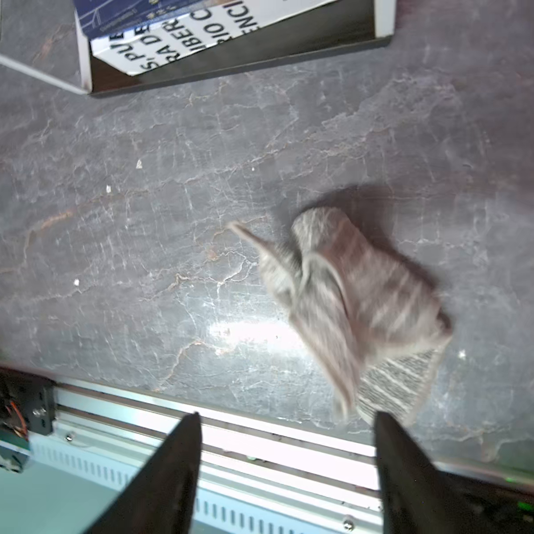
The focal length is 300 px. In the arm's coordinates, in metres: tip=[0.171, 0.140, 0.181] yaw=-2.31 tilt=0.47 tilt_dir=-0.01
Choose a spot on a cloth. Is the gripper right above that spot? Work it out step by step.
Cloth: pixel (370, 325)
Spot straight below the gripper: (340, 320)
Gap right in the image: about 0.019 m
Gap up in the image: about -0.007 m
Image right, in the arm's axes = (cos(yaw), sin(yaw)) = (cos(-2.31), sin(-2.31)) = (-0.674, -0.739)
Image up, in the arm's axes = (-sin(yaw), cos(yaw)) = (0.739, -0.674)
Move = gap right * image right + gap up * image up = 0.019 * (-0.674, -0.739) + (-0.007) * (0.739, -0.674) = (-0.018, -0.009) m
New position = tip + move = (0.171, 0.140) + (-0.018, -0.009) = (0.153, 0.131) m
Length of the move = sqrt((-0.018)^2 + (-0.009)^2) = 0.02012 m
Lined up (within 0.02 m)? 0.02012 >= 0.02, so no
